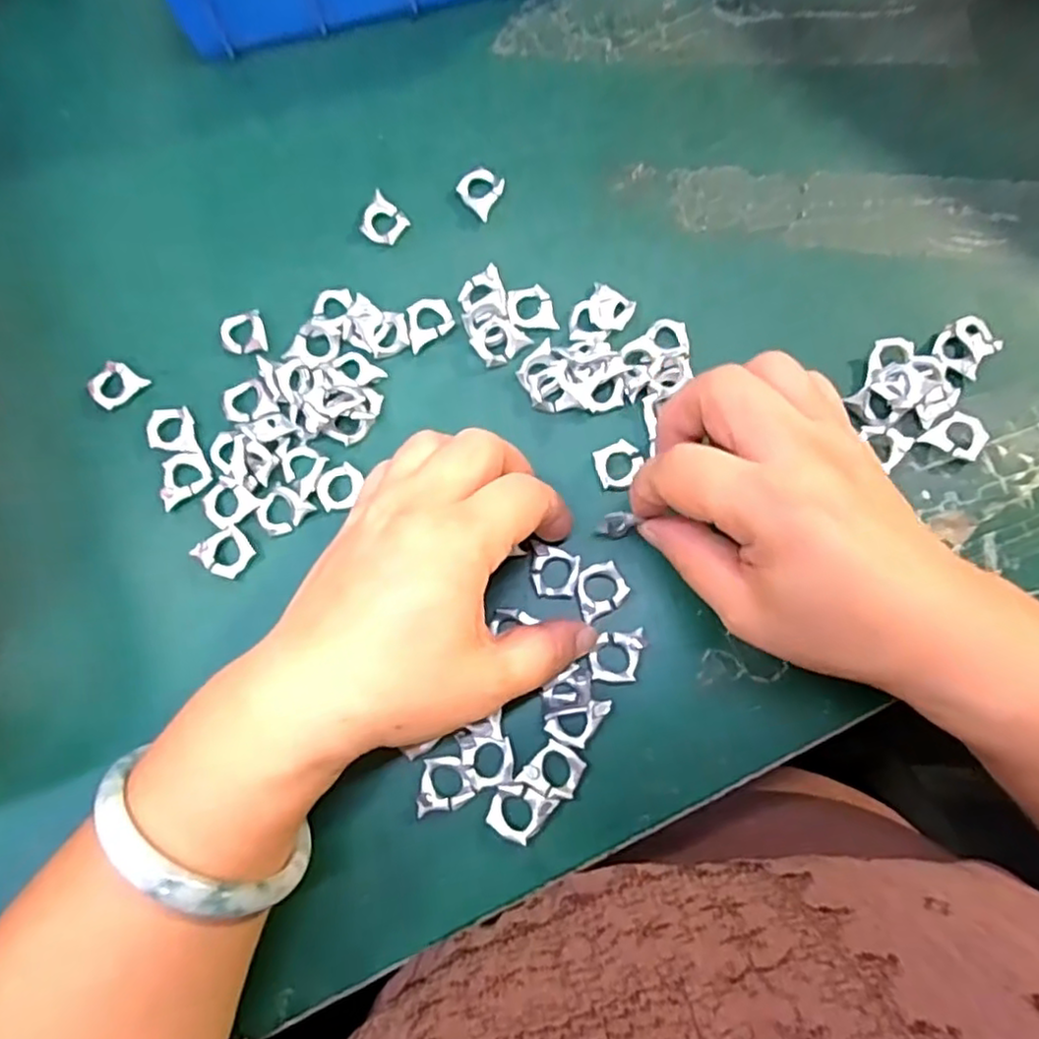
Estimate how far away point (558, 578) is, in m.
0.27
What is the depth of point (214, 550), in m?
0.28
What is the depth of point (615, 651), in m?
0.27
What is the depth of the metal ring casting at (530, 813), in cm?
25.4
